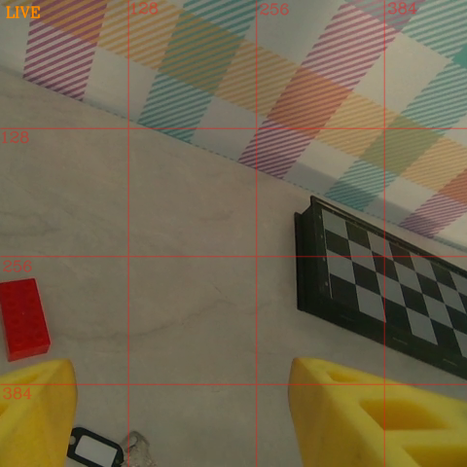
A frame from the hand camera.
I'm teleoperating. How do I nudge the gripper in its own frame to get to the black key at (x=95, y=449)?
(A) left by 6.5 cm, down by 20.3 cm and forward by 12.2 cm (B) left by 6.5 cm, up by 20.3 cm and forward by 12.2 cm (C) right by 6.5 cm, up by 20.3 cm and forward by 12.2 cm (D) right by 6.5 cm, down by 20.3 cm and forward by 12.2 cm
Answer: (A) left by 6.5 cm, down by 20.3 cm and forward by 12.2 cm
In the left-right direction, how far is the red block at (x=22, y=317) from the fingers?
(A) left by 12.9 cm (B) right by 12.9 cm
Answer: (A) left by 12.9 cm
